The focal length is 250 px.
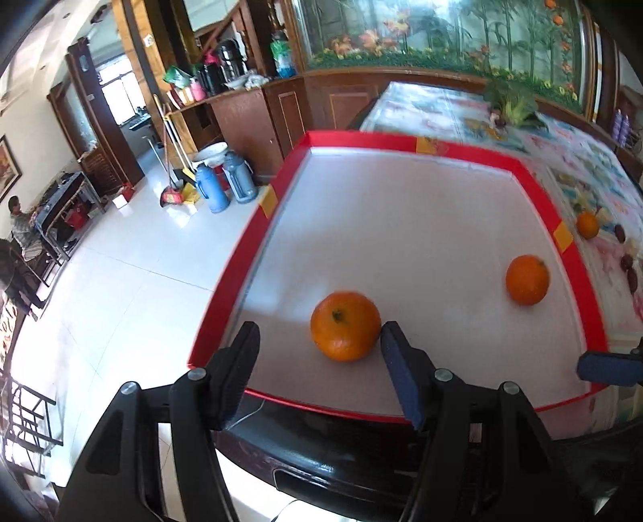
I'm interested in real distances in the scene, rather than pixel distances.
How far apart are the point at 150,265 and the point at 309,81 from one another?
1.487 meters

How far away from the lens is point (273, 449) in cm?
10.2

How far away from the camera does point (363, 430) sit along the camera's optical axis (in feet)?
0.327

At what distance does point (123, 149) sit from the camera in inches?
83.55

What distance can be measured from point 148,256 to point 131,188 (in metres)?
1.616

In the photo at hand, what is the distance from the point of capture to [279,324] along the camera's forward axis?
0.139 m

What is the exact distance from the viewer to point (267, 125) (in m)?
1.233

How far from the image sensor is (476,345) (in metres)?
0.112

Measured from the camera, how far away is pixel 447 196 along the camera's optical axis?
0.630ft

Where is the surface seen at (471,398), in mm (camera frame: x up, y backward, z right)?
(-44, -60, 50)

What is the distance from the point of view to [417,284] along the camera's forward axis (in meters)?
0.143

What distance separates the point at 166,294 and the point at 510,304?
4.694 feet

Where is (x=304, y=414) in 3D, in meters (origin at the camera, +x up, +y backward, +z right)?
(-0.076, -0.109, -0.007)

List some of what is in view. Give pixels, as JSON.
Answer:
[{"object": "red-rimmed tray", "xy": [526, 179]}, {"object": "counter", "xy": [595, 201]}]

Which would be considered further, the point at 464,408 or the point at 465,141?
the point at 465,141

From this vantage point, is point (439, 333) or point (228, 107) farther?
point (228, 107)

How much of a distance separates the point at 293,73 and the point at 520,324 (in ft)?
4.797

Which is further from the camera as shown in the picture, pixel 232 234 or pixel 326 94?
pixel 232 234
